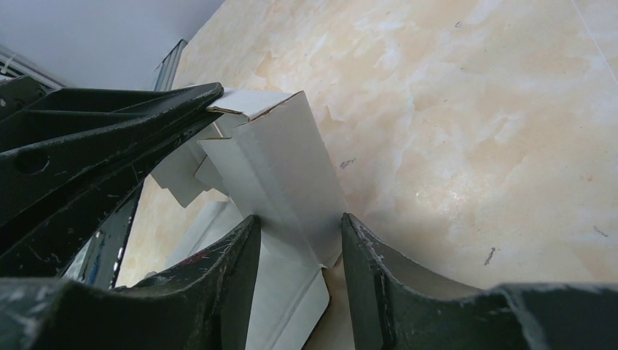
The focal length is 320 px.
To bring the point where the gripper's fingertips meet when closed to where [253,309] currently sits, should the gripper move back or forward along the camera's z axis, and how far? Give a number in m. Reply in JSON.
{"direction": "forward", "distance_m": 0.037}

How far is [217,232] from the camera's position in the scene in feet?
0.815

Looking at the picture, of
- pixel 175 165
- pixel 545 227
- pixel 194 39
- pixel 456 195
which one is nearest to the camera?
pixel 545 227

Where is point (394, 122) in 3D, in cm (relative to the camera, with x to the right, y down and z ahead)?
(4.7, -3.0, 17.4)

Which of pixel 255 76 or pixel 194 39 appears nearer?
pixel 255 76

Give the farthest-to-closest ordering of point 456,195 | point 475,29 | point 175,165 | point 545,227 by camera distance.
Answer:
point 175,165 > point 475,29 > point 456,195 > point 545,227

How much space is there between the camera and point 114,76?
2.395 feet

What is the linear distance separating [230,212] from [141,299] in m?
0.210

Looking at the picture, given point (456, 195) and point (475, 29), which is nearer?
point (456, 195)

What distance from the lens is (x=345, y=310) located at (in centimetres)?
14.5

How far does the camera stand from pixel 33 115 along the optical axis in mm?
132

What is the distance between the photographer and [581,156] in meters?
0.109

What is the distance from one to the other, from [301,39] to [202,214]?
0.608 feet

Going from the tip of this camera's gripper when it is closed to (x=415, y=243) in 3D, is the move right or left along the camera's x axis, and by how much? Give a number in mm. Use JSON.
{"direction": "right", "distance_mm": 50}

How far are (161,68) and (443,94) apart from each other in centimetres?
69.5

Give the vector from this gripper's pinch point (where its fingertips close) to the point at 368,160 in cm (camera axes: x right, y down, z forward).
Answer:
(3.7, -3.0, 2.6)

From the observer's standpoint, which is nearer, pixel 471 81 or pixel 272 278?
pixel 471 81

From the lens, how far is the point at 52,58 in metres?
0.678

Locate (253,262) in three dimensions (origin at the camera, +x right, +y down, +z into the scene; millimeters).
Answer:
(-22, 34, 126)

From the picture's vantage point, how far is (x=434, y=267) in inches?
4.99

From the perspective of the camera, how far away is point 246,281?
0.364ft

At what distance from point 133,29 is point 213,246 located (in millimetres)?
731

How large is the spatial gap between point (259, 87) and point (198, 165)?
0.470 ft

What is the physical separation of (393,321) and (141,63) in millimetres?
820

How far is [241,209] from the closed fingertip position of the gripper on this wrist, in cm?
3.0

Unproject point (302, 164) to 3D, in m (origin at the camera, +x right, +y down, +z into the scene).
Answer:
(-0.003, -0.005, 0.132)

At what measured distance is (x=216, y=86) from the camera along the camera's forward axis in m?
0.151
